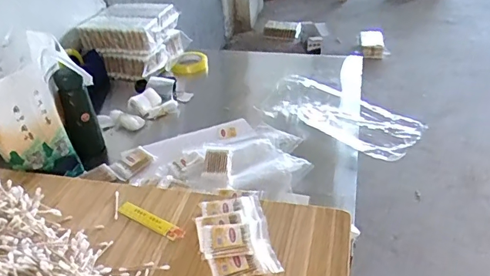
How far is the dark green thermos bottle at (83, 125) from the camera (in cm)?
102.1
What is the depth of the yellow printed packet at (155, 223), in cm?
79.6
